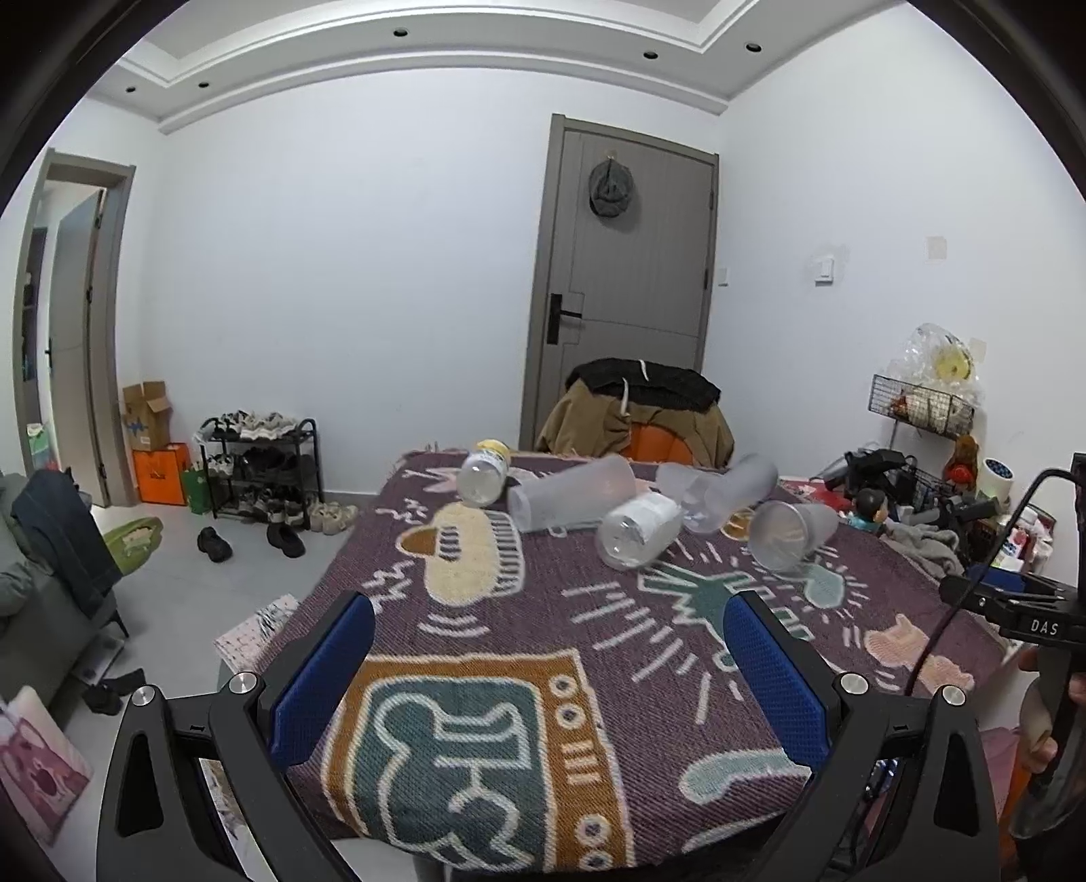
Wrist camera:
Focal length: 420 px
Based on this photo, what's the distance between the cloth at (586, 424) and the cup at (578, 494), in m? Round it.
0.81 m
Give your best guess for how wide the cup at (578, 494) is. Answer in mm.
72 mm
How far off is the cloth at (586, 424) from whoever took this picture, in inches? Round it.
52 in
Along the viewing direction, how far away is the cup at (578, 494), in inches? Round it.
20 in
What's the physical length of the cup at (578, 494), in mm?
166 mm
